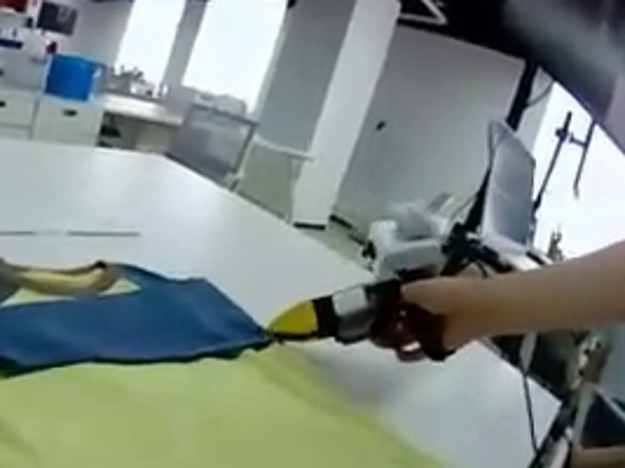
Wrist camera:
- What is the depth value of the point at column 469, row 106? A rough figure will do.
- The point at column 469, row 106 lies at roughly 5.01 meters from the camera.
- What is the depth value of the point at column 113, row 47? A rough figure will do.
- The point at column 113, row 47 lies at roughly 6.21 meters from the camera.
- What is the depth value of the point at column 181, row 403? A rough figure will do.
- The point at column 181, row 403 lies at roughly 0.34 meters from the camera.
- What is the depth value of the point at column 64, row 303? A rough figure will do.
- The point at column 64, row 303 lies at roughly 0.40 meters from the camera.
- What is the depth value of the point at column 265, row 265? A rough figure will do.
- The point at column 265, row 265 lies at roughly 0.75 meters from the camera.
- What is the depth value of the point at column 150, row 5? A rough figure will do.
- The point at column 150, row 5 lies at roughly 6.15 meters from the camera.
